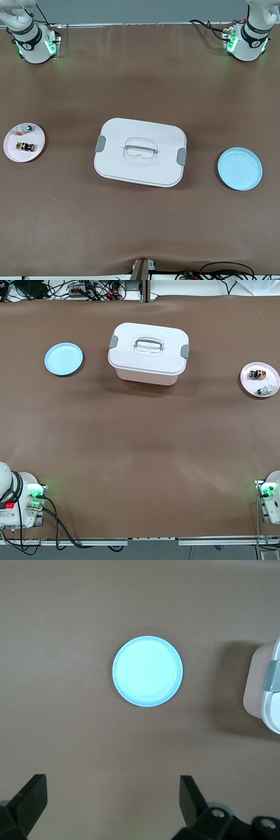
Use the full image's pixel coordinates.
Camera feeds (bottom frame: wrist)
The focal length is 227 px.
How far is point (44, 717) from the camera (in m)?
0.627
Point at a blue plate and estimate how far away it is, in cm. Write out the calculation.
Location: (148, 671)
Endpoints: (112, 671), (183, 671)
Size in the image = 183 - 112 = 71 px
Physical size ≈ 18.8 cm
Distance from the camera = focal length * physical size / size in the image = 227 * 18.8 / 71 = 60.1 cm
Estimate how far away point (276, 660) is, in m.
0.464
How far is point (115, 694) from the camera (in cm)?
62.2
